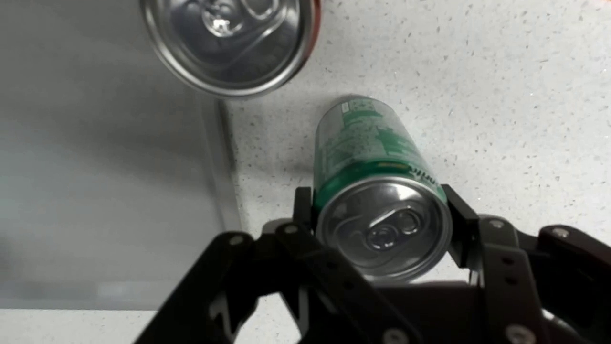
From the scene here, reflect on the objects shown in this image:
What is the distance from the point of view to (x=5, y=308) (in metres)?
0.318

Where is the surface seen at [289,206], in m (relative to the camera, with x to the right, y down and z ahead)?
(-0.015, 0.029, 0.264)

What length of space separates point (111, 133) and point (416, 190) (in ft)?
0.698

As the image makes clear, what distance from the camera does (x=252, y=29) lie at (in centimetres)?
10.7

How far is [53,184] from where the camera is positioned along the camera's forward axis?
26.7 cm

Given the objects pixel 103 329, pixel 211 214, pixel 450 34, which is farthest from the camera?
pixel 103 329

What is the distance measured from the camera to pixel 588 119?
0.711 feet

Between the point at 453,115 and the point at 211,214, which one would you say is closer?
the point at 453,115

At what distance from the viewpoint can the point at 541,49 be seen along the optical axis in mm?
199

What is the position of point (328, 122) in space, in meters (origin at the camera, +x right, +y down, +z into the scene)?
(0.011, -0.025, 0.195)

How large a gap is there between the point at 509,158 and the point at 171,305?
8.91 inches

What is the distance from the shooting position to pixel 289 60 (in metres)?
0.112

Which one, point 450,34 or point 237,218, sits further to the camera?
point 237,218

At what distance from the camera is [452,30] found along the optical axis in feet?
0.649

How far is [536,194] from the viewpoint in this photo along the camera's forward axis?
0.244 m

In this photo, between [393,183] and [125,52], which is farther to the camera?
[125,52]

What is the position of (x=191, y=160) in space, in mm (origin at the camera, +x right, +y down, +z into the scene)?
(-84, -5, 249)

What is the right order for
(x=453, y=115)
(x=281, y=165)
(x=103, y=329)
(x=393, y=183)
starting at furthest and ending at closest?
(x=103, y=329) > (x=281, y=165) > (x=453, y=115) > (x=393, y=183)

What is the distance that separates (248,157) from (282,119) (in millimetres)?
39

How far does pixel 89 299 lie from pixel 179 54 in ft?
0.957

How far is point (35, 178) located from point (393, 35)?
27.8cm

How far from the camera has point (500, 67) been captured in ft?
0.674

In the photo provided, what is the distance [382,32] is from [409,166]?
4.01 inches
